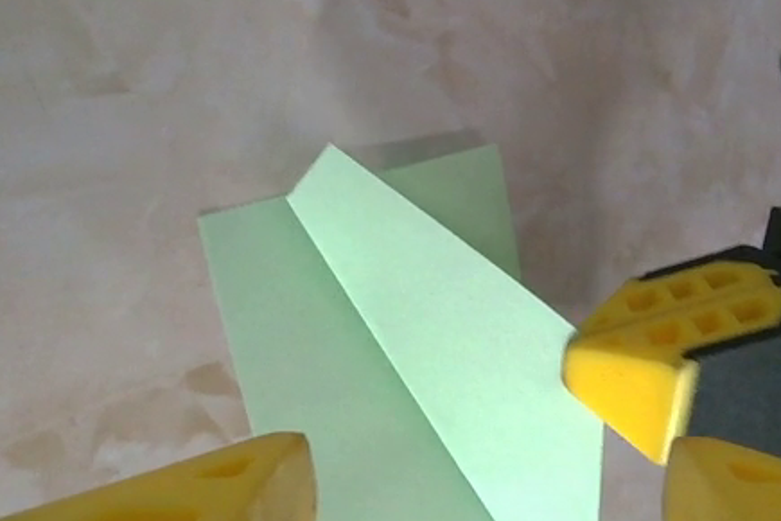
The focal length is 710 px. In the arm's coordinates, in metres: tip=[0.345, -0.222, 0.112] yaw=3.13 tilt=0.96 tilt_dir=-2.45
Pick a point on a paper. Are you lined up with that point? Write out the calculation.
Paper: at (390, 340)
Spot straight below the gripper: (175, 391)
Gap right in the picture ≈ 0.057 m
Gap up in the picture ≈ 0.010 m
Picture right, in the arm's axes = (cos(yaw), sin(yaw)) = (cos(3.13), sin(3.13)) = (-1.000, 0.012)
Picture up, in the arm's axes = (-sin(yaw), cos(yaw)) = (-0.012, -1.000)
Move = gap right × picture right + gap up × picture up = 0.057 × (-1.000, 0.012) + 0.010 × (-0.012, -1.000) = (-0.057, -0.009) m
New position = tip + move = (0.345, -0.222) + (-0.057, -0.009) = (0.288, -0.231) m
Distance to move = √((-0.057)² + (-0.009)²) = 0.058 m
Lined up (within 0.02 m)? 0.058 ≥ 0.02, so no
